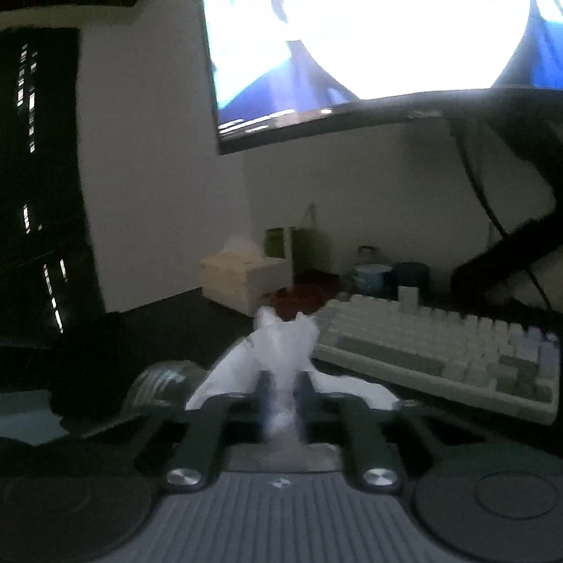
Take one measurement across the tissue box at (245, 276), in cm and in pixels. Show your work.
Actual span ~ 8.9 cm
Edge pixels: (241, 312), (248, 255)
Span in pixels = sqrt((248 - 241)**2 + (312 - 255)**2) = 57 px
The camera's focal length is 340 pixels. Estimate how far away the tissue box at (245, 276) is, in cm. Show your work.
Distance = focal length * actual span / span in pixels = 340 * 8.9 / 57 = 53.1 cm
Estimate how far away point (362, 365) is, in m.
0.324
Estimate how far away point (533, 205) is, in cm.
38.5
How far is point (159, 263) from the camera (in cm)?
103.8
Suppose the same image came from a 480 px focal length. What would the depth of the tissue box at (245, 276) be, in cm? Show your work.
Distance = focal length * actual span / span in pixels = 480 * 8.9 / 57 = 74.9 cm
